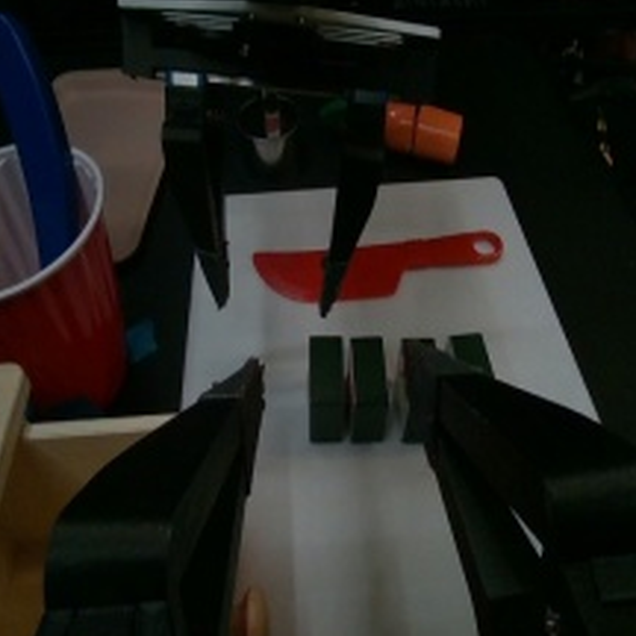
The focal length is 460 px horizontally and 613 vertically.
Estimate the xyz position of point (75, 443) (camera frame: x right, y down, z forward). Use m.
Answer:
(-0.093, 0.036, 0.175)

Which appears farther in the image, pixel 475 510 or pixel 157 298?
pixel 157 298

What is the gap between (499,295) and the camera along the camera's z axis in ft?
1.004

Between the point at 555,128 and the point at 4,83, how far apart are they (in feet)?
1.355

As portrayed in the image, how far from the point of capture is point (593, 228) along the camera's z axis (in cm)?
33.9

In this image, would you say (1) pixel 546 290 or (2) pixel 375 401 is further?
(1) pixel 546 290

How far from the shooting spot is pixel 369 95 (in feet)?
0.612

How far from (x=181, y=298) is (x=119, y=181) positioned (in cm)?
11.7

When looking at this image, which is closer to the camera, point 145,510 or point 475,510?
point 145,510

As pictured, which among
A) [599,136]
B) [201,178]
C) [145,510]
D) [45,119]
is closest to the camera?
[145,510]

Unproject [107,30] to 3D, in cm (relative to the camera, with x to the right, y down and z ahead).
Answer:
(-22.6, -23.1, 47.9)

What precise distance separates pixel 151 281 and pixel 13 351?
4.55 inches

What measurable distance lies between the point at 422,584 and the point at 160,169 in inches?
11.67

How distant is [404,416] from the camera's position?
0.805 ft

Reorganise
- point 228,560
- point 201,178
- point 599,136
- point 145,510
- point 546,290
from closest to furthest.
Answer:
point 145,510 < point 228,560 < point 201,178 < point 546,290 < point 599,136

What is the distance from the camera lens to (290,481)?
0.247 metres

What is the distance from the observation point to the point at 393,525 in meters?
0.235

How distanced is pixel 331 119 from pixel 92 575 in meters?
0.356

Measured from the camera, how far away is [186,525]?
0.079 m

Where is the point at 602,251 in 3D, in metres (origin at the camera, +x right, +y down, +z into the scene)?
(0.209, -0.037, 0.327)

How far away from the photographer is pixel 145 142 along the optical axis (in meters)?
0.395

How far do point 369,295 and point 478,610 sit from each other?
0.210 m

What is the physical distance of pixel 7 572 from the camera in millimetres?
217
